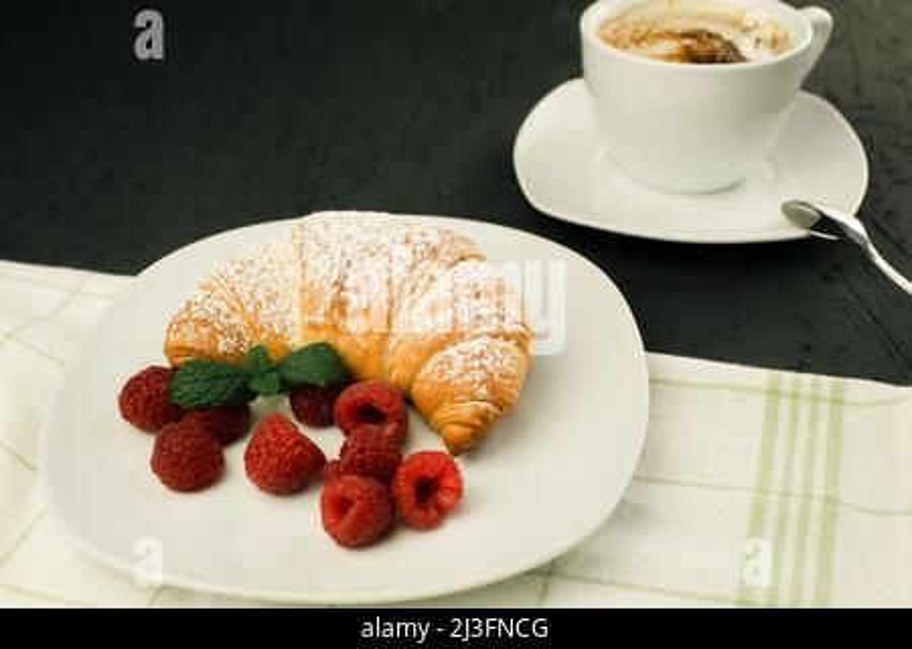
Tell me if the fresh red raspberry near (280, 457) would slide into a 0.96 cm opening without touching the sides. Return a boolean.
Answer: False
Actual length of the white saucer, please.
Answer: 14.8 cm
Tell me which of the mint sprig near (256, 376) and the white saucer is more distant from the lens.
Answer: The white saucer
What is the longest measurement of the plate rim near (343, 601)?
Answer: 18.5 cm
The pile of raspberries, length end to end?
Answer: 11.3 cm
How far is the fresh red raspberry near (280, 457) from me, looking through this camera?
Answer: 62.7 cm
